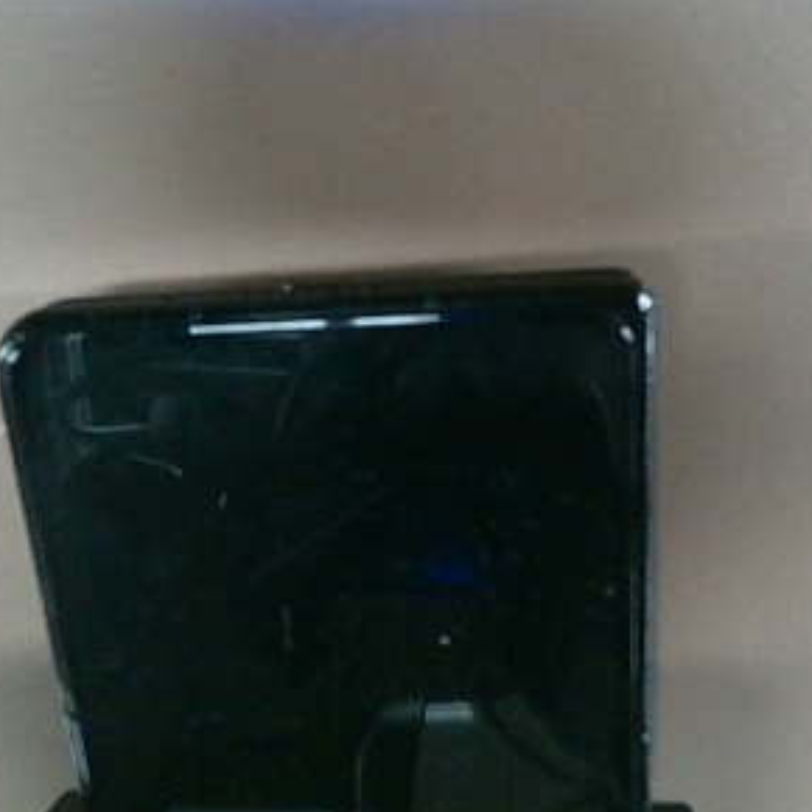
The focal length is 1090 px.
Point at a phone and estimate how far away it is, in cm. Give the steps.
Position in the image: (343, 511)
Edge pixels: (65, 693), (648, 693)
Apparent span = 648 - 65 = 583 px
Physical span ≈ 6.8 cm
Distance from the camera = focal length × physical span / apparent span = 1090 × 6.8 / 583 = 12.7 cm
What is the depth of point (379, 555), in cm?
12.1
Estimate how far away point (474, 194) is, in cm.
13.5
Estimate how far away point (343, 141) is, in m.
0.132
